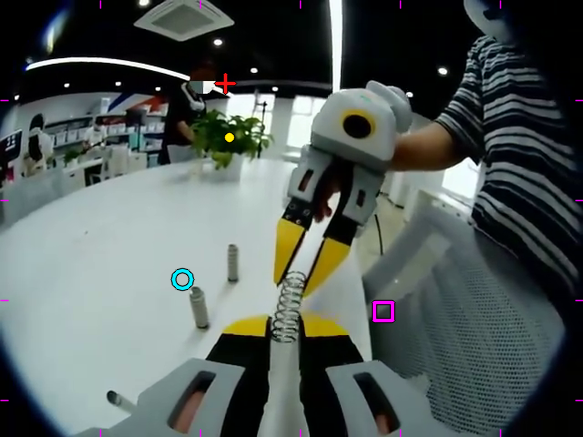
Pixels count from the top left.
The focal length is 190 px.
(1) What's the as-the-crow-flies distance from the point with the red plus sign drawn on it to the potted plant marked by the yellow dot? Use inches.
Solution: 190.1 in
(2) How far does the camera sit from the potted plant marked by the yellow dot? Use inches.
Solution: 29.3 in
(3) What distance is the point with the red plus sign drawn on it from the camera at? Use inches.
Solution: 153.0 in
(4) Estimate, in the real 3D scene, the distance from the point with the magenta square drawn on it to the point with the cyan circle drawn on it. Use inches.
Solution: 12.1 in
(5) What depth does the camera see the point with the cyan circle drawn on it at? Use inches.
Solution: 9.4 in
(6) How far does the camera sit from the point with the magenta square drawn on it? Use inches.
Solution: 10.0 in
